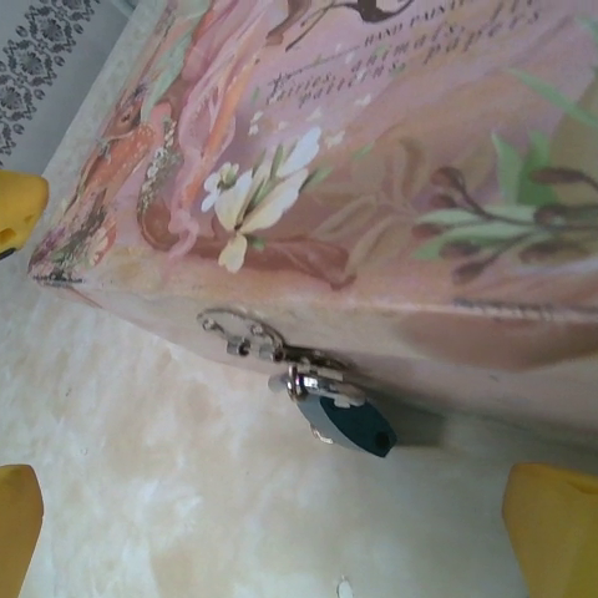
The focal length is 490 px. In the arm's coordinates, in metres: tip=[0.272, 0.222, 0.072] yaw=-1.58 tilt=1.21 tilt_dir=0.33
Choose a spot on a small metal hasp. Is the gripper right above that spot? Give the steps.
Small metal hasp: at (246, 334)
Going straight down, the gripper lands at: (425, 536)
Error right in the picture ≈ -0.004 m
Error up in the picture ≈ 0.034 m
Picture right, in the arm's axes = (cos(yaw), sin(yaw)) = (cos(-1.58), sin(-1.58)) = (-0.009, -1.000)
Picture up, in the arm's axes = (-sin(yaw), cos(yaw)) = (1.000, -0.009)
Move = error right × picture right + error up × picture up = -0.004 × (-0.009, -1.000) + 0.034 × (1.000, -0.009) = (0.034, 0.004) m
Target = tip + move = (0.272, 0.222) + (0.034, 0.004) = (0.306, 0.226) m
Length of the move = √(0.034² + 0.004²) = 0.034 m
Lined up (within 0.02 m)? 0.034 ≥ 0.02, so no
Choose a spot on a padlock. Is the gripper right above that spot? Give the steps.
Padlock: at (345, 420)
Going straight down, the gripper lands at: (425, 536)
Error right in the picture ≈ -0.001 m
Error up in the picture ≈ 0.023 m
Picture right, in the arm's axes = (cos(yaw), sin(yaw)) = (cos(-1.58), sin(-1.58)) = (-0.009, -1.000)
Picture up, in the arm's axes = (-sin(yaw), cos(yaw)) = (1.000, -0.009)
Move = error right × picture right + error up × picture up = -0.001 × (-0.009, -1.000) + 0.023 × (1.000, -0.009) = (0.023, 0.001) m
Target = tip + move = (0.272, 0.222) + (0.023, 0.001) = (0.295, 0.223) m
Length of the move = √(0.023² + 0.001²) = 0.023 m
Lined up (within 0.02 m)? 0.023 ≥ 0.02, so no
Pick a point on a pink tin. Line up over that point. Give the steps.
Pink tin: at (408, 150)
Going straight down, the gripper lands at: (425, 536)
Error right in the picture ≈ 0.048 m (measured parallel to the ground, though from here the point appears left of the landing spot)
Error up in the picture ≈ 0.036 m
Picture right, in the arm's axes = (cos(yaw), sin(yaw)) = (cos(-1.58), sin(-1.58)) = (-0.009, -1.000)
Picture up, in the arm's axes = (-sin(yaw), cos(yaw)) = (1.000, -0.009)
Move = error right × picture right + error up × picture up = 0.048 × (-0.009, -1.000) + 0.036 × (1.000, -0.009) = (0.036, -0.048) m
Target = tip + move = (0.272, 0.222) + (0.036, -0.048) = (0.308, 0.174) m
Length of the move = √(0.036² + (-0.048)²) = 0.060 m
Lined up to begin with (within 0.02 m)? 0.060 ≥ 0.02, so no
